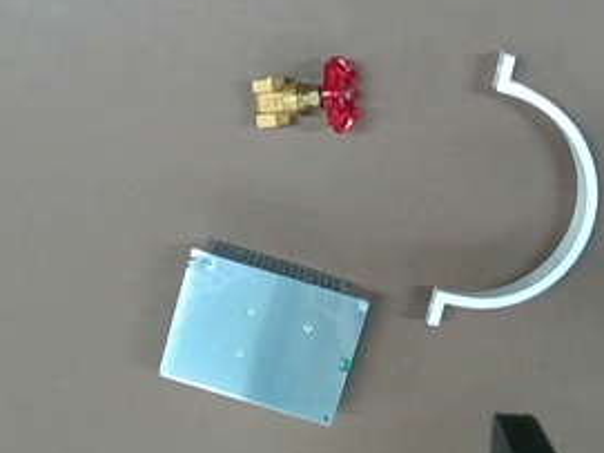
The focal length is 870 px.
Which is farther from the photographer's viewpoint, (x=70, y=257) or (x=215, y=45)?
(x=70, y=257)

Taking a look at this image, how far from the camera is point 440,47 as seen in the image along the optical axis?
23.72 inches

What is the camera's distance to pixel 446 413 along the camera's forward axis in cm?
66.7

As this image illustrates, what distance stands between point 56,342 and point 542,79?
0.412 m

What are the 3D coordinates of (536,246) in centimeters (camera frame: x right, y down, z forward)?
(16.9, 1.3, 63.2)

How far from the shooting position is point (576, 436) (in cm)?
66.5

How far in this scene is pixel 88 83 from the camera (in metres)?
0.624

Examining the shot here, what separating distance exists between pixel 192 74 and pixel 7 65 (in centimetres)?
13.8

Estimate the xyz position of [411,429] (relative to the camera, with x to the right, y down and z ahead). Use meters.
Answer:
(0.082, 0.151, 0.672)

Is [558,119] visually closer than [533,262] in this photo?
Yes

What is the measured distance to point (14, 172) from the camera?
0.643m

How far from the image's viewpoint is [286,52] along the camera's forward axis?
61.0cm

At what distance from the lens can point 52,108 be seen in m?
0.630

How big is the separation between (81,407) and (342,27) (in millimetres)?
353

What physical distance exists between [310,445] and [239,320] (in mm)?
127

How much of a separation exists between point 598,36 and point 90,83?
36.4 centimetres

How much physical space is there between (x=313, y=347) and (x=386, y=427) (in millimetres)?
101

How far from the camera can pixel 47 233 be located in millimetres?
653

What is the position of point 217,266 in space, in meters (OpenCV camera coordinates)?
(-0.059, 0.027, 0.612)

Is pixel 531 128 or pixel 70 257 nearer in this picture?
pixel 531 128

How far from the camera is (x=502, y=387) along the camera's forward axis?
2.163ft
